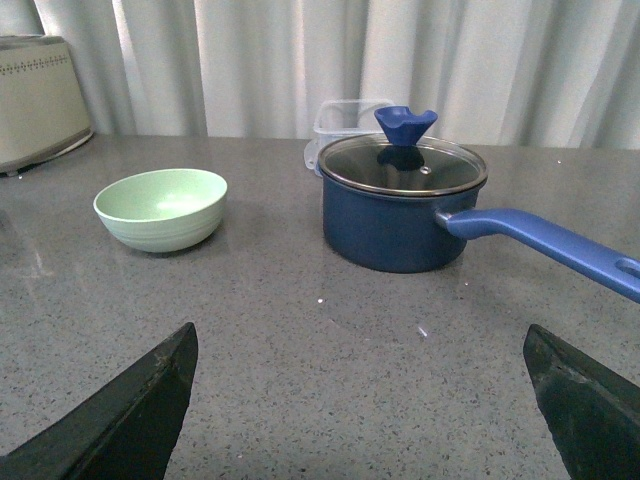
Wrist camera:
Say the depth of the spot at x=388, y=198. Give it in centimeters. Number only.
34.6
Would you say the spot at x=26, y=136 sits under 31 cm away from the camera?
No.
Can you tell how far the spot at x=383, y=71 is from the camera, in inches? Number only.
27.8
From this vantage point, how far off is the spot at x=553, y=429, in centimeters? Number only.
8.9
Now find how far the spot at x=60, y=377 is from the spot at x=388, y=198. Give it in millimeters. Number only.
287
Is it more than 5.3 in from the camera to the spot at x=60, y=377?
Yes.
